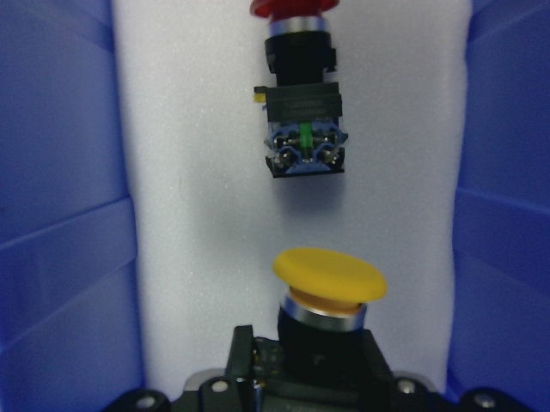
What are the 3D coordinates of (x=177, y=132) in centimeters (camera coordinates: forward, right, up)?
(20.5, -5.1, 3.9)

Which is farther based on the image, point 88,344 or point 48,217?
point 88,344

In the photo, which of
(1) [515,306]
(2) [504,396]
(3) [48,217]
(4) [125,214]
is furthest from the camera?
(4) [125,214]

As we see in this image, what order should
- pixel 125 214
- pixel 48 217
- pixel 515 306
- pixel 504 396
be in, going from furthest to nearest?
pixel 125 214 → pixel 515 306 → pixel 48 217 → pixel 504 396

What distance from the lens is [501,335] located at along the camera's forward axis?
0.568 ft

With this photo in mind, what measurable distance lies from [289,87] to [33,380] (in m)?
0.143

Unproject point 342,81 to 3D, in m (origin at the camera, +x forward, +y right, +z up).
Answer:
(0.200, 0.033, 0.063)

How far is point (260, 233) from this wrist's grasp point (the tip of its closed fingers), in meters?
0.072

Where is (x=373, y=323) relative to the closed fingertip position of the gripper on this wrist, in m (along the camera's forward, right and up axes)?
(0.059, 0.040, -0.006)

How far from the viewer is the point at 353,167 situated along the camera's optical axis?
0.678 ft

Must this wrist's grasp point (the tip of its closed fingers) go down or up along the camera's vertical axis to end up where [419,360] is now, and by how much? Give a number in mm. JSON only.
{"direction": "down", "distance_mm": 28}

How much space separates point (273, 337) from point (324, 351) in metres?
0.102

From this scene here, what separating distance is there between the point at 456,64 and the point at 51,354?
0.214 metres

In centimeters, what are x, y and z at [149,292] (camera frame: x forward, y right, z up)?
(21.8, -7.0, -4.6)

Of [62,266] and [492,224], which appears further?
[492,224]

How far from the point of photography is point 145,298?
0.219 meters

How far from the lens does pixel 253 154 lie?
20.7 cm

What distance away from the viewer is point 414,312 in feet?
0.715

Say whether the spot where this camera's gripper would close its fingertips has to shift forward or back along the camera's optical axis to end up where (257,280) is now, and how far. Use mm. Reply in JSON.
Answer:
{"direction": "forward", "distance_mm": 58}

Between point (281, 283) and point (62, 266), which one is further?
point (281, 283)

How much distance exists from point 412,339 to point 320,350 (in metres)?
0.110

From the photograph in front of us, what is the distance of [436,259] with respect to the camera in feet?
0.699

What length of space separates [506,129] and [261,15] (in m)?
0.115

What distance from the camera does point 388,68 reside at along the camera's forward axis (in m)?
0.197

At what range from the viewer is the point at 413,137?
0.203 m

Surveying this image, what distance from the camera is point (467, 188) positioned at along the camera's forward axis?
0.196 metres
